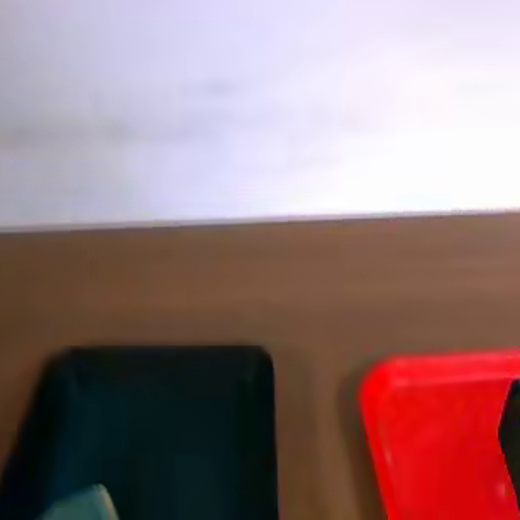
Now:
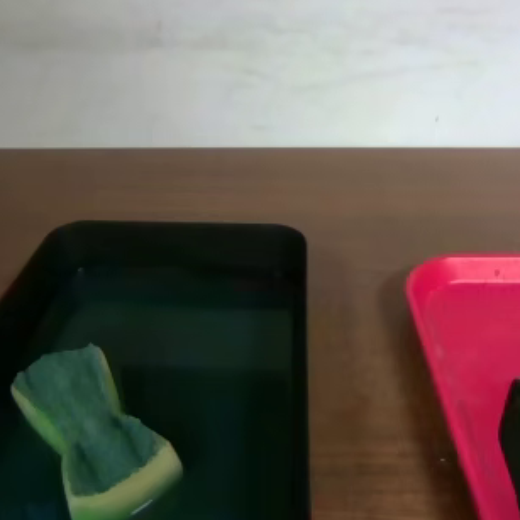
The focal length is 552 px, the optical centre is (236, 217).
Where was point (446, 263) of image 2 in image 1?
[394, 366]
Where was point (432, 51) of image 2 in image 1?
[381, 137]
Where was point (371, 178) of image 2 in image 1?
[329, 258]
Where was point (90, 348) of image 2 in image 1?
[97, 490]
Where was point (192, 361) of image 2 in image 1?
[180, 481]
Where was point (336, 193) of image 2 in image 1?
[298, 278]
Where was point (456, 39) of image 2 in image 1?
[401, 127]
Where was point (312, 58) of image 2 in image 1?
[271, 146]
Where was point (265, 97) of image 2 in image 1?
[229, 180]
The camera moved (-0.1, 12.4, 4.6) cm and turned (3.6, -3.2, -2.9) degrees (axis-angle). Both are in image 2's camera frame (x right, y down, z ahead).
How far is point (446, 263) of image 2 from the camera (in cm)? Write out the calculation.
In image 1: (394, 366)
Lens distortion: small
Corrected for the turn = (394, 366) rotated by (-3.6, 3.2, 2.9) degrees = (422, 416)
Shift in y = 416 - 263 = 153 px
Pixels from centre = 416 - 217 = 199 px
Depth = (focal length * move down - pixels from centre * move ahead) / shift = (552 * 12.4 - 199 * 4.6) / 153 = (6844.8 - 915.4) / 153 = 5929.4 / 153 = 38.8 cm
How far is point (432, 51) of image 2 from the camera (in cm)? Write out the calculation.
In image 1: (381, 137)
Lens distortion: small
Corrected for the turn = (381, 137) rotated by (-3.6, 3.2, 2.9) degrees = (416, 179)
Shift in y = 179 - 51 = 128 px
Pixels from centre = 179 - 217 = -38 px
Depth = (focal length * move down - pixels from centre * move ahead) / shift = (552 * 12.4 - (-38) * 4.6) / 128 = (6844.8 - (-174.8)) / 128 = 7019.6 / 128 = 54.8 cm
